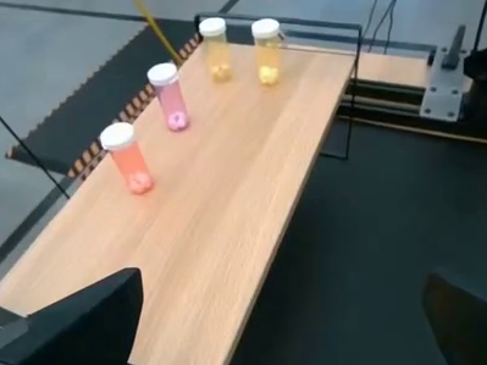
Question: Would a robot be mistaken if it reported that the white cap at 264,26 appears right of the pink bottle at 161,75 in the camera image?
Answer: no

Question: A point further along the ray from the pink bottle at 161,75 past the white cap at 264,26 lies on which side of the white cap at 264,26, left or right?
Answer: right

